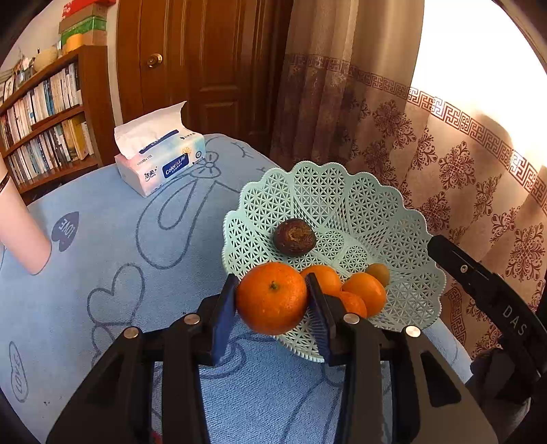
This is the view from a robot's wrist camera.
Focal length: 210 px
<question>Who is nearer to the camera, the orange at (271,298) or the basket at (403,218)?</question>
<answer>The orange.</answer>
<question>Compute the depth of the spot at pixel (415,354) in camera coordinates. Measure in millimeters.</question>
<answer>Roughly 49 millimeters.</answer>
<question>Okay, the spot at pixel (121,179) versus the spot at pixel (296,141): which one's closer to the camera?</question>
<answer>The spot at pixel (121,179).</answer>
<question>Which object, the spot at pixel (104,220) or the spot at pixel (202,156), has more distance to the camera?</question>
<answer>The spot at pixel (202,156).</answer>
<question>Of the spot at pixel (241,153) and the spot at pixel (251,393), which sits deeper in the scene?</question>
<answer>The spot at pixel (241,153).</answer>
<question>What distance is there between the basket at (403,218) and the orange at (271,298), in millimeters?</question>
<answer>Roughly 203 millimeters.</answer>
<question>Can you measure the spot at pixel (296,141) to the spot at pixel (241,153), in millimeters?</question>
<answer>Roughly 474 millimeters.</answer>
